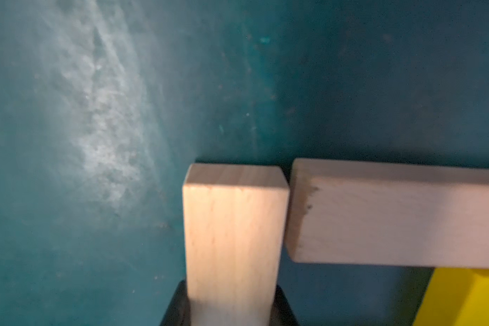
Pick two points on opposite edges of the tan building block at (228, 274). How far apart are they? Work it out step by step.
Physical span: about 2.7 cm
Opposite edges: (186, 273), (277, 277)
Apparent span = sqrt((277 - 186)^2 + (277 - 273)^2) = 91 px
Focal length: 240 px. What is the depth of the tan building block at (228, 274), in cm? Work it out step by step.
Depth = focal length * physical span / apparent span = 240 * 2.7 / 91 = 7.1 cm
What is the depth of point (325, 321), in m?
0.110
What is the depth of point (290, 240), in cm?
7.8
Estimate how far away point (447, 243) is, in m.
0.076
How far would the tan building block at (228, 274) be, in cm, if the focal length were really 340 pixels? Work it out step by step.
Depth = focal length * physical span / apparent span = 340 * 2.7 / 91 = 10.1 cm
